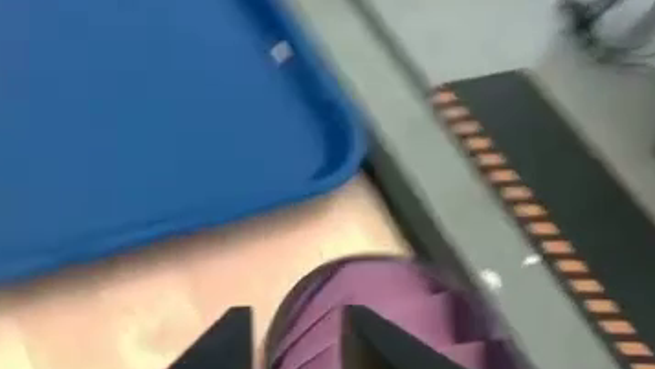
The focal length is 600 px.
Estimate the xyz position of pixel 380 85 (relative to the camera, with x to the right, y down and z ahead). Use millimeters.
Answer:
(166, -324, 2051)

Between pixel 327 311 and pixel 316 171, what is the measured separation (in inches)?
9.84

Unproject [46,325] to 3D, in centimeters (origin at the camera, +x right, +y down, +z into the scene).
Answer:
(-14.9, 7.5, 29.3)

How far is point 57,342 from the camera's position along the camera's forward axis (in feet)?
0.955

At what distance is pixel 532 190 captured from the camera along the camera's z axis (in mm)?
2035

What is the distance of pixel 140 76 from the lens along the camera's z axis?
41.9 cm

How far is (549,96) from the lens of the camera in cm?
243.8

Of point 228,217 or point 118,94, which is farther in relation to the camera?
point 118,94

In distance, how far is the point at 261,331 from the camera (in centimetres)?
34.4

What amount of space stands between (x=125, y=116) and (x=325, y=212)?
0.151 meters

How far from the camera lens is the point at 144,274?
0.333 metres

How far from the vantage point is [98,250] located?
0.306 meters

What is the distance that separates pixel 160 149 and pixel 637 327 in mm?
1821

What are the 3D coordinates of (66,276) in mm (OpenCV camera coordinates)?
(-145, 51, 313)

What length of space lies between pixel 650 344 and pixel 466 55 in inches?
45.84

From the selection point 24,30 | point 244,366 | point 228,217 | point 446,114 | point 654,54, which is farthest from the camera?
point 654,54

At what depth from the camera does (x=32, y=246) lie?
0.313 metres

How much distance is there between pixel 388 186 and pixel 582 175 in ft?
6.371

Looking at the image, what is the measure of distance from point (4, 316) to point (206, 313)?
0.110 metres

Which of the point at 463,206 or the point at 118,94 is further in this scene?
the point at 463,206

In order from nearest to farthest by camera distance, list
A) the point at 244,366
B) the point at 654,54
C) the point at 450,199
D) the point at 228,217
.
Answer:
the point at 244,366
the point at 228,217
the point at 450,199
the point at 654,54

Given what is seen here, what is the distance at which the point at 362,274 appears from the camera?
0.648 feet
